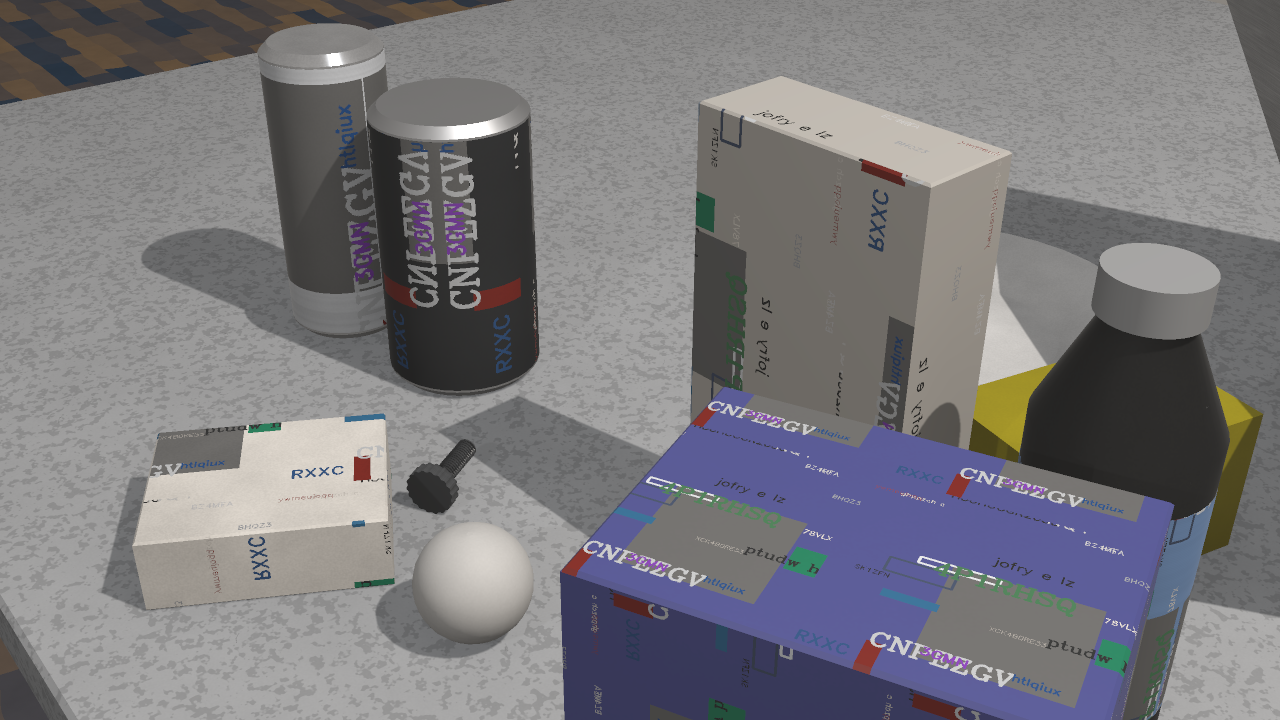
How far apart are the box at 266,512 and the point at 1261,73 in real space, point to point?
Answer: 49.7 cm.
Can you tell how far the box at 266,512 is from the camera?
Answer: 47.6 cm.
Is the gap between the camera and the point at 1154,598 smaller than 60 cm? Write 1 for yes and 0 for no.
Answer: 1
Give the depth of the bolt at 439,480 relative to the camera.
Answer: 51.5 cm.
